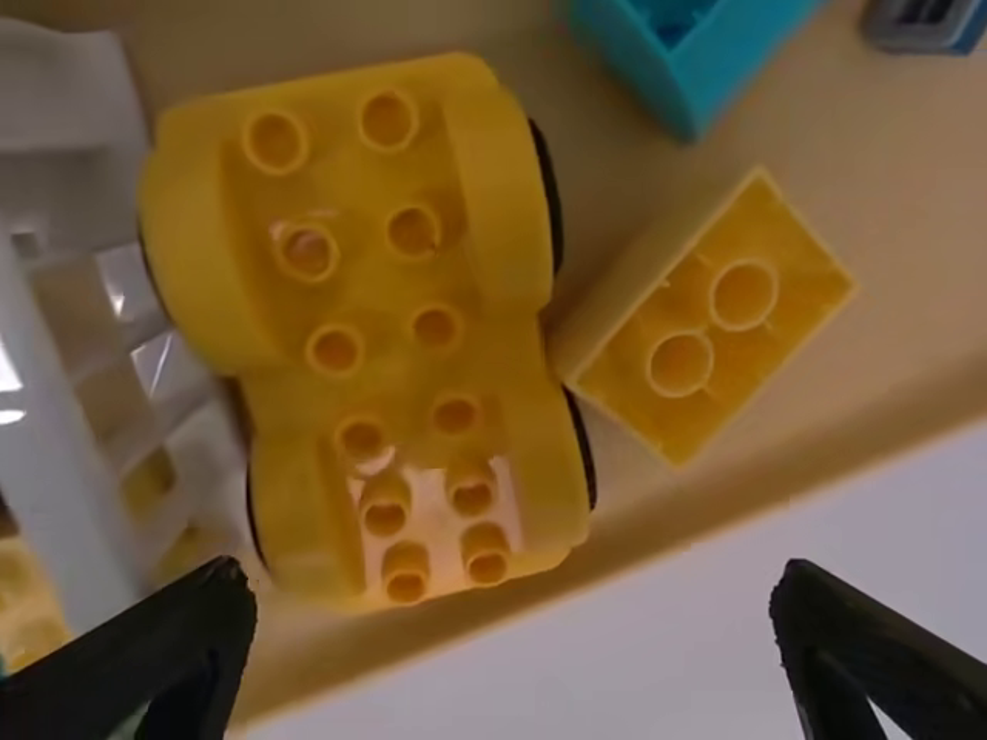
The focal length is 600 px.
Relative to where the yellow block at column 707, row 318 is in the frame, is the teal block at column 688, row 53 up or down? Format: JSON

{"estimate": "up"}

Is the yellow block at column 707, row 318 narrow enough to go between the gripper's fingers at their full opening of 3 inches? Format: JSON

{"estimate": true}

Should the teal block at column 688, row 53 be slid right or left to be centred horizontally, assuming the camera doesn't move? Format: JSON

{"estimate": "left"}

